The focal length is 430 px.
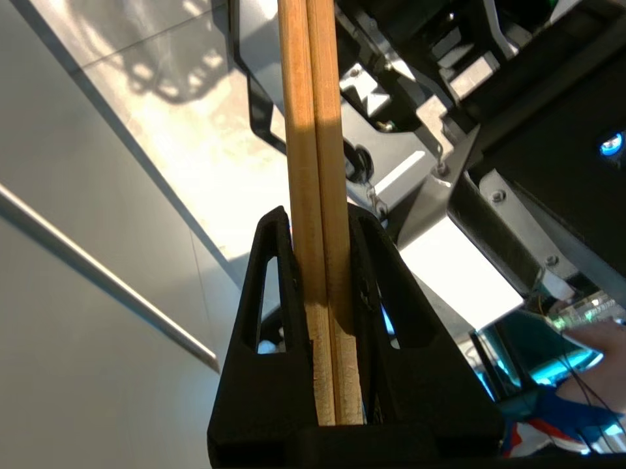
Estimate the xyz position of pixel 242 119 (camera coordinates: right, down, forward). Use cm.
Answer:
(-15.4, -24.9, 90.8)

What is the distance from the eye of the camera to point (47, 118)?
1.648ft

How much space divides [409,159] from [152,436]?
0.594m

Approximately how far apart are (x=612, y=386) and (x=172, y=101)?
1.444 meters

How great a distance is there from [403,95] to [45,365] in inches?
24.83

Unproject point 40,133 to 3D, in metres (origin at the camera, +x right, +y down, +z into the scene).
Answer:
(-0.320, -0.119, 0.471)

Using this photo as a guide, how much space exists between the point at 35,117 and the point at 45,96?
6.9 centimetres

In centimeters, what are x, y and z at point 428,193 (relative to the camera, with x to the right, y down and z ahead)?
(9.7, -3.5, 36.7)

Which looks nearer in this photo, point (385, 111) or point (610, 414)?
point (385, 111)

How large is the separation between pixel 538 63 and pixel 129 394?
1.664ft

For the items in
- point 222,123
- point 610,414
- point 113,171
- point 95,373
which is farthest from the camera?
point 610,414

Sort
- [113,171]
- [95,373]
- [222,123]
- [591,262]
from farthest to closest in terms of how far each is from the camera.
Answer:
[222,123] > [113,171] > [95,373] > [591,262]

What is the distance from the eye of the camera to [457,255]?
362 mm

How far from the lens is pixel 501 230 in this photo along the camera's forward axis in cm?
36.6

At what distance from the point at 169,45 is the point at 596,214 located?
72.1 centimetres

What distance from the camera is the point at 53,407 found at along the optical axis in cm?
31.6

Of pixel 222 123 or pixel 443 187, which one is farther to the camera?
pixel 222 123

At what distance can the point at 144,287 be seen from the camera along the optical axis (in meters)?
0.583

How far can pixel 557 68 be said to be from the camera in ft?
1.154

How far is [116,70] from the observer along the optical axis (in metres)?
0.738

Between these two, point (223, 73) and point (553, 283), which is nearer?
point (553, 283)

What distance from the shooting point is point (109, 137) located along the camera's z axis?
0.689m

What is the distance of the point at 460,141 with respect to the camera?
15.13 inches
